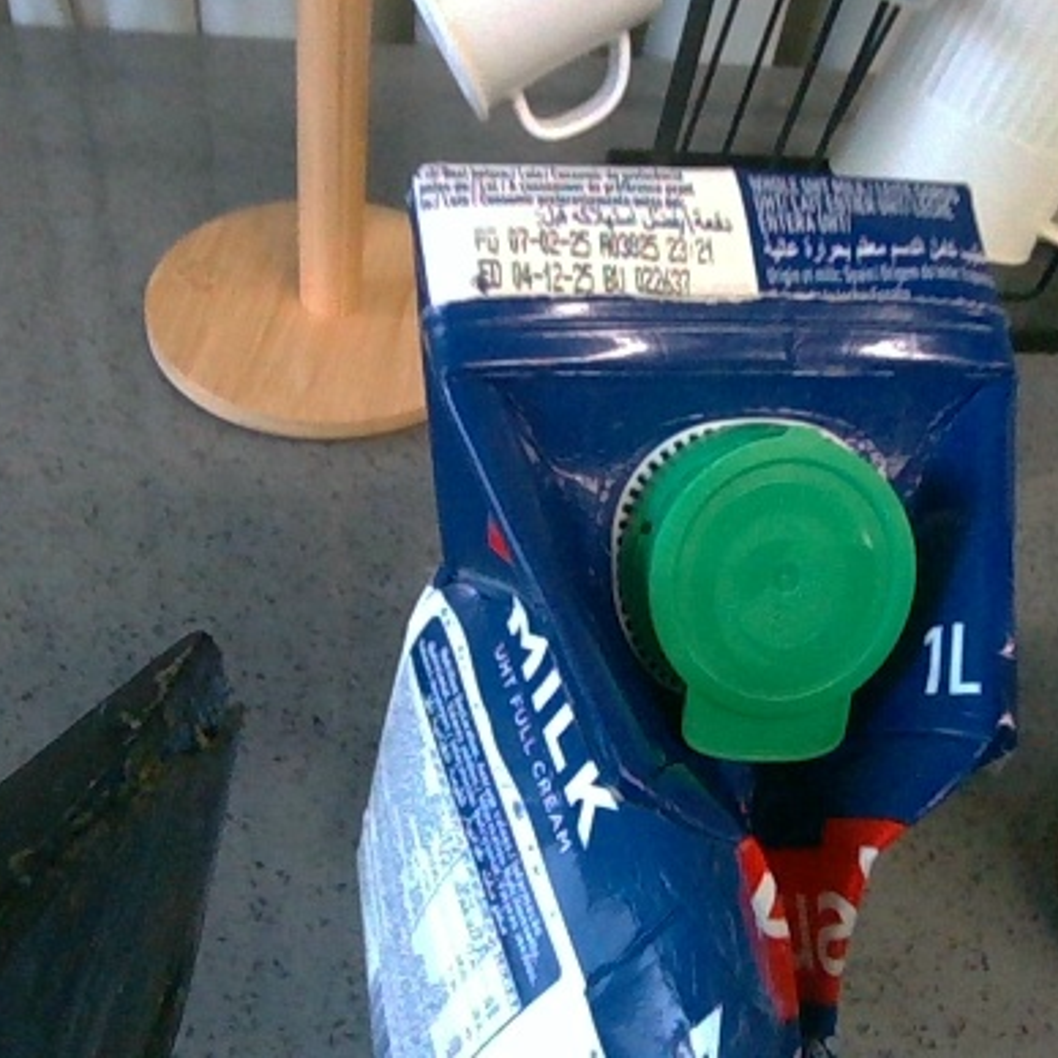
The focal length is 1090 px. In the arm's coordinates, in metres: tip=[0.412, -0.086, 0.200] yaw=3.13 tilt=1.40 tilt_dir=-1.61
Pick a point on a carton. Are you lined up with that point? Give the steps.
Carton: pixel (718, 459)
Spot straight below the gripper: (655, 669)
Error right in the picture ≈ 0.004 m
Error up in the picture ≈ 0.014 m
Picture right, in the arm's axes = (cos(yaw), sin(yaw)) = (cos(3.13), sin(3.13)) = (-1.000, 0.012)
Picture up, in the arm's axes = (-sin(yaw), cos(yaw)) = (-0.012, -1.000)
Move = error right × picture right + error up × picture up = 0.004 × (-1.000, 0.012) + 0.014 × (-0.012, -1.000) = (-0.004, -0.014) m
Target = tip + move = (0.412, -0.086) + (-0.004, -0.014) = (0.408, -0.100) m
Length of the move = √((-0.004)² + (-0.014)²) = 0.015 m
Lined up (within 0.02 m)? 0.015 < 0.02, so yes
